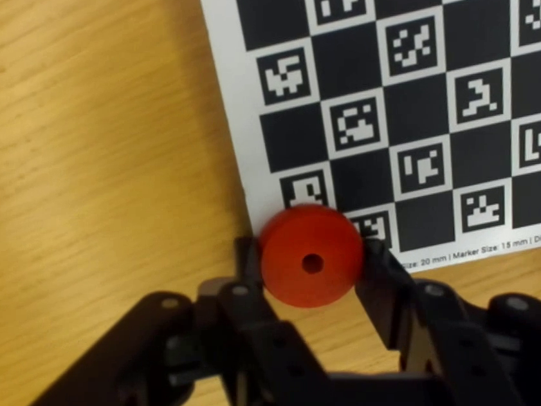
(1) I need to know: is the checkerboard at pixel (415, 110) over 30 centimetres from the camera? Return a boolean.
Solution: false
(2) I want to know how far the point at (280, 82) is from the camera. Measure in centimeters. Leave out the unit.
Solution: 14.8
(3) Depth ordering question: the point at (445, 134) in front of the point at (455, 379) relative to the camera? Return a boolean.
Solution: false
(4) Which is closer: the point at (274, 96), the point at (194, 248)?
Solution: point at (274, 96)
